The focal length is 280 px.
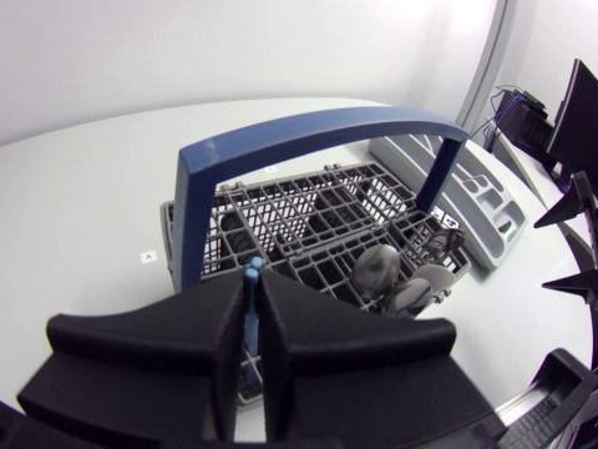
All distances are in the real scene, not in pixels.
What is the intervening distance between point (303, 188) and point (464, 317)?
287 millimetres

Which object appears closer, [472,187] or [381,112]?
[381,112]

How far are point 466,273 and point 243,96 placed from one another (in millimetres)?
593

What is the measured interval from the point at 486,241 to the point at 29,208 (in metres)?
0.742

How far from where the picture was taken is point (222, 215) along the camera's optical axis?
0.195 m

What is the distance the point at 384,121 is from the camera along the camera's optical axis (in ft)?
0.389

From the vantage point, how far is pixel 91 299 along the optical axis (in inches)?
8.90

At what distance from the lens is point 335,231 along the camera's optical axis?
0.204 m

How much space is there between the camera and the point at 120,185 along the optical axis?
0.341 meters

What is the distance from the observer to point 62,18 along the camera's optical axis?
0.857 feet

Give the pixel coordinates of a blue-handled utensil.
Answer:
[252,331]

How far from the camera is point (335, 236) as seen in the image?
0.199m

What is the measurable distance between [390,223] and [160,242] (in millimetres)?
248

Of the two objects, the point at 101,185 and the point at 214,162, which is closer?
the point at 214,162

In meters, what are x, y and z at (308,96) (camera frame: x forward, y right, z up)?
(0.716, 0.034, 0.345)

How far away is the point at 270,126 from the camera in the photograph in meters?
0.101

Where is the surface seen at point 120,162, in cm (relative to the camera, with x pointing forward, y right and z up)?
(37.1, -27.8, 9.5)

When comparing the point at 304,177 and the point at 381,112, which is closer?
the point at 381,112

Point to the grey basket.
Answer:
(300, 225)
